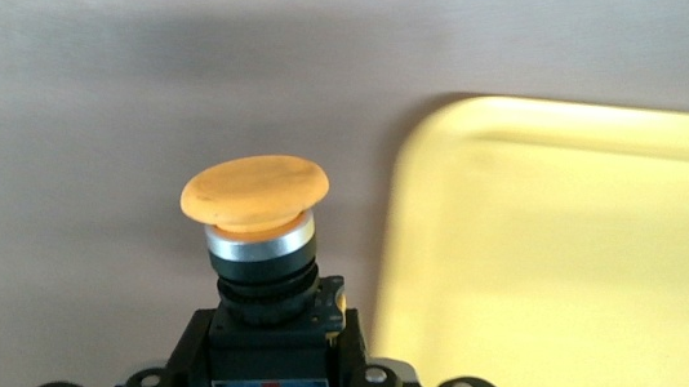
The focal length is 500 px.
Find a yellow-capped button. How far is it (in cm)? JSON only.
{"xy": [247, 195], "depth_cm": 12.4}
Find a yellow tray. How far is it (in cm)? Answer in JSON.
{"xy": [551, 263], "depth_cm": 23.9}
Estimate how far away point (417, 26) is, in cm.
22.0
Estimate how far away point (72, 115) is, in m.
0.253
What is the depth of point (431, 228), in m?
0.241
